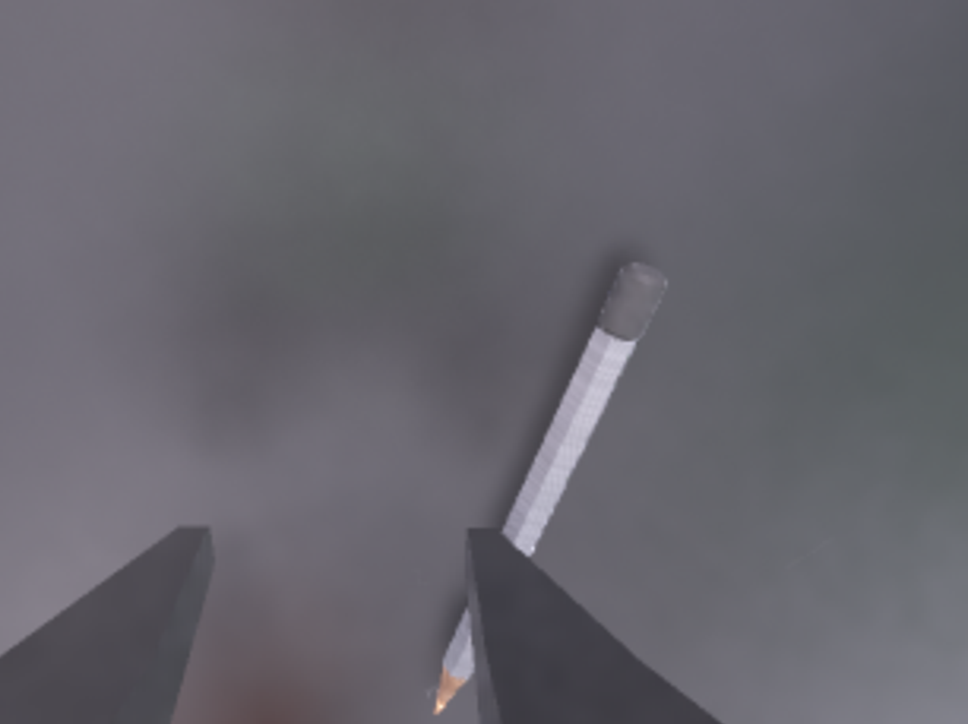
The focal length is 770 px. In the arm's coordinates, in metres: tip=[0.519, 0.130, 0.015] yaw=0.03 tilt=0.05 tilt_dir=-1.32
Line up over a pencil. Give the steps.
Pencil: pixel (567, 434)
Where the gripper would land: (344, 485)
Gap right in the image: about 0.040 m
Gap up in the image: about 0.017 m
Image right, in the arm's axes = (cos(yaw), sin(yaw)) = (cos(0.03), sin(0.03)) = (1.000, 0.030)
Image up, in the arm's axes = (-sin(yaw), cos(yaw)) = (-0.030, 1.000)
Move = gap right * image right + gap up * image up = 0.040 * (1.000, 0.030) + 0.017 * (-0.030, 1.000) = (0.039, 0.018) m
Target = tip + move = (0.519, 0.130) + (0.039, 0.018) = (0.558, 0.148) m
Distance to move = sqrt(0.039^2 + 0.018^2) = 0.043 m
Lined up already (within 0.02 m)? 0.043 >= 0.02, so no
